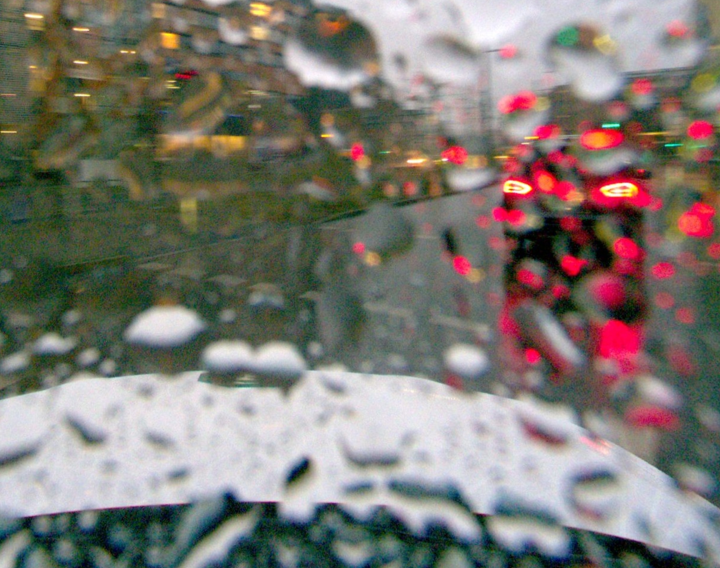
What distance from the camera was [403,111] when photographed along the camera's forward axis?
251ft

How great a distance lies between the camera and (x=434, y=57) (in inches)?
874

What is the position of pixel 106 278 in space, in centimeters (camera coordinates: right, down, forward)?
(-345, 0, 754)

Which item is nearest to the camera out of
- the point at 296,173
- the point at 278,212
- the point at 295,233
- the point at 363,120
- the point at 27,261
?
the point at 27,261

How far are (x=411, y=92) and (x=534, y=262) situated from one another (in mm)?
15918

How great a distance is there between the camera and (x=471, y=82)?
33.3 meters

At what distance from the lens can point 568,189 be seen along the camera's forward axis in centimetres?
858

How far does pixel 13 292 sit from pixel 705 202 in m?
84.2

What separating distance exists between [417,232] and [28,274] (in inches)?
275

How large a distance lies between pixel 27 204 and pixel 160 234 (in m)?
3.16

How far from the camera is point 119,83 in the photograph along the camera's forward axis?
12.4 metres

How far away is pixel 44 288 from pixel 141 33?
309 inches

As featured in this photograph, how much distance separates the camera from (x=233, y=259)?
27.3 ft

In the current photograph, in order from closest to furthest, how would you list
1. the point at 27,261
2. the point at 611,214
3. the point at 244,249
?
the point at 27,261 → the point at 611,214 → the point at 244,249

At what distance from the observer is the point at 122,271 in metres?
7.50

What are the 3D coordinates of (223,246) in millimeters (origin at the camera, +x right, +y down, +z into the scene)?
(-2282, -565, 9454)

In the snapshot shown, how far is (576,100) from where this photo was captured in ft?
27.2

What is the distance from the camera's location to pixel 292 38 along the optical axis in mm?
26000

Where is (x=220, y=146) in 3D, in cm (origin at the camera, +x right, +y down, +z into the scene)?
(-1657, -1580, 6599)

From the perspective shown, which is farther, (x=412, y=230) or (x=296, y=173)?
(x=296, y=173)

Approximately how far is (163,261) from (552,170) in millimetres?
5615

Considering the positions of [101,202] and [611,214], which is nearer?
[101,202]

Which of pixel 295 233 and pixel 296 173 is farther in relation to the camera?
pixel 296 173
